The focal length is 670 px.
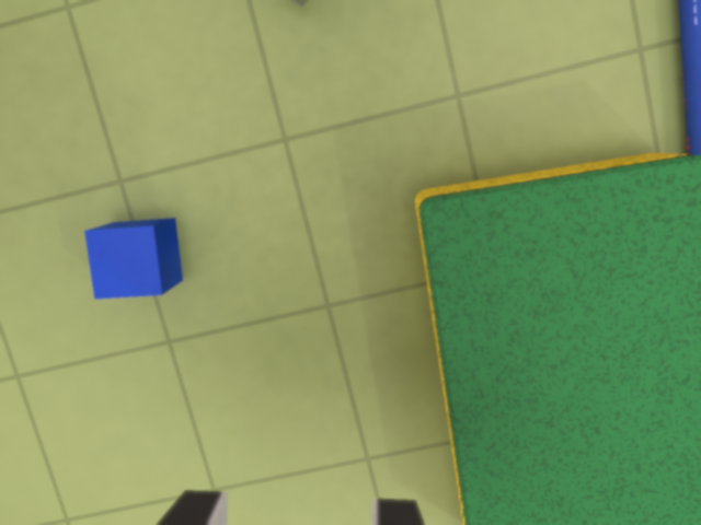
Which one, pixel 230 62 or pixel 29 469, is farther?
pixel 29 469

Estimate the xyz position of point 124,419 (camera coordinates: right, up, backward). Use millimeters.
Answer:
(-63, -44, -187)

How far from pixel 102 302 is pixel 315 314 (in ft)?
0.190

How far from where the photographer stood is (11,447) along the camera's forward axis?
19.1 centimetres

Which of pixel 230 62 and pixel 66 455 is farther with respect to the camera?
pixel 66 455

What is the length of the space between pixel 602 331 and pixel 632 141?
5.1 cm

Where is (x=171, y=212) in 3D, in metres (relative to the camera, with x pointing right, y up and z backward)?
(-0.047, 0.013, -0.176)

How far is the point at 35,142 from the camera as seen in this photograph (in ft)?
0.573

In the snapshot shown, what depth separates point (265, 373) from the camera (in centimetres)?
18.2

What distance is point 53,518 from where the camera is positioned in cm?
19.4

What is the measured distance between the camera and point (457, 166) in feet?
0.556

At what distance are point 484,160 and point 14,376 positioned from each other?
5.53 inches

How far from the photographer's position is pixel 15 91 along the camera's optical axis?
172 mm

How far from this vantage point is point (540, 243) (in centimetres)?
14.5

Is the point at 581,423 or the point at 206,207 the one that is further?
the point at 206,207

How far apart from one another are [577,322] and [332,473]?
8.1 cm

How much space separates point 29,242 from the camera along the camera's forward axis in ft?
0.589
